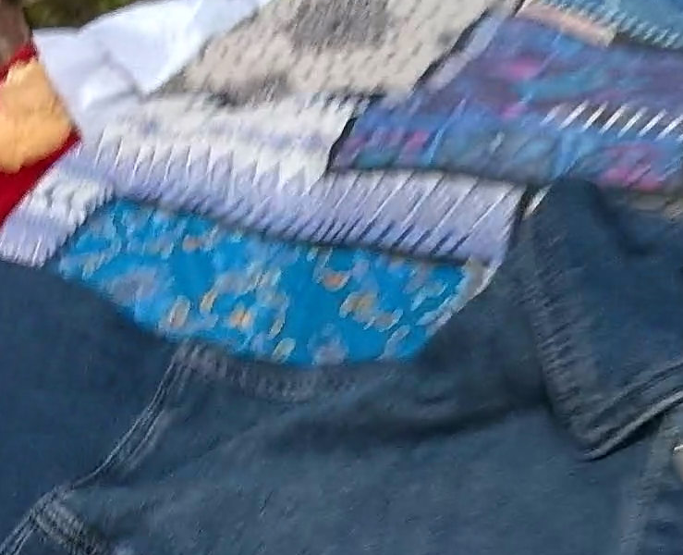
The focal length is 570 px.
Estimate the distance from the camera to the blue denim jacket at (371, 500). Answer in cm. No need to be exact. 19 cm.
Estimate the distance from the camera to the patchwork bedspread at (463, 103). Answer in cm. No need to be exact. 31 cm.
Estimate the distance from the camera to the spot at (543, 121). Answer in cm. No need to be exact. 27 cm.
